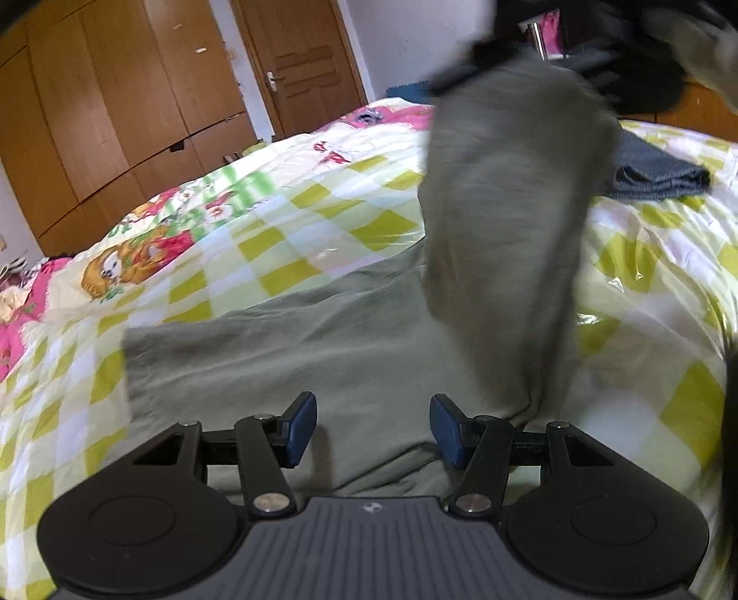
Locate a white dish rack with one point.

I can't spot any white dish rack.

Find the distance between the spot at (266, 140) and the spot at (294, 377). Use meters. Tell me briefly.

Measured in 3D, the distance from the spot at (266, 140) to the spot at (294, 377) is 2.41 metres.

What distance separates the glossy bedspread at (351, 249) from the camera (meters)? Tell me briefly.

The glossy bedspread at (351, 249) lies at roughly 0.34 metres from the camera.

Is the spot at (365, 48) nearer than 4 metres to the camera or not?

yes

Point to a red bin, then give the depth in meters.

I don't see the red bin anywhere in the frame.

